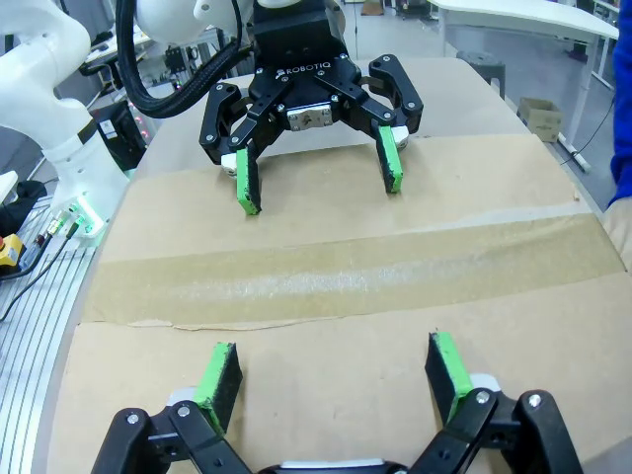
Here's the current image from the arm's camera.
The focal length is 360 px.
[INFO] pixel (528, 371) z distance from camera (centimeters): 13
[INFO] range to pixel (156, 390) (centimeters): 15
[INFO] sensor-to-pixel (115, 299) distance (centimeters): 18
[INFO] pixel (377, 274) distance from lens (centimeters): 17
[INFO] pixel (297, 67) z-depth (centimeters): 23
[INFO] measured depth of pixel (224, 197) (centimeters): 23
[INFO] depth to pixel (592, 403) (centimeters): 11
